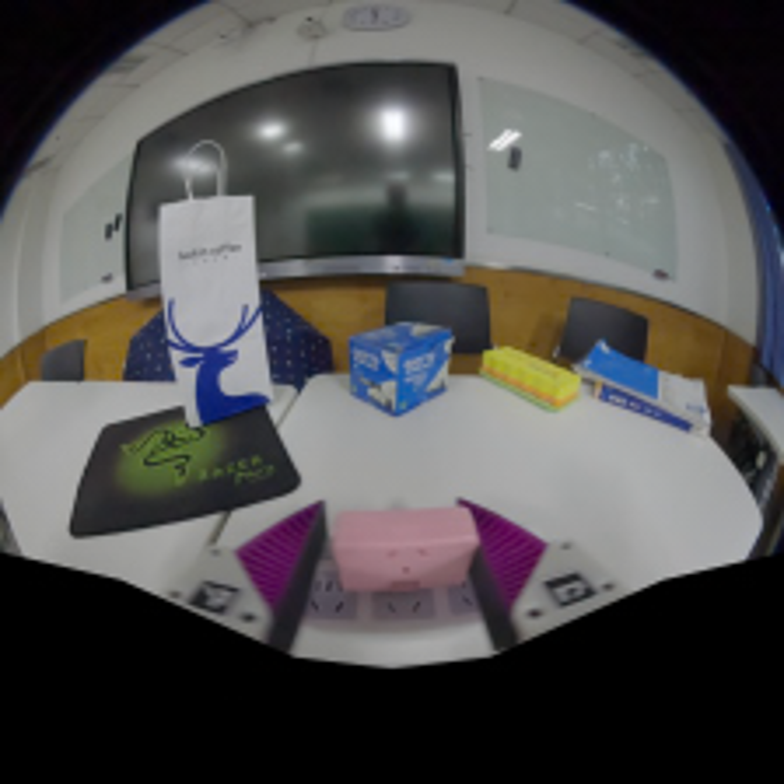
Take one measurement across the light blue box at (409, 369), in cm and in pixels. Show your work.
Real span: about 13.0 cm
Opposite edges: (351, 369), (446, 369)
Apparent span = 446 - 351 = 95 px
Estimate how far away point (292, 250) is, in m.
1.190
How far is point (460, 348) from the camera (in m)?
1.188
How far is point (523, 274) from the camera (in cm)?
134.3
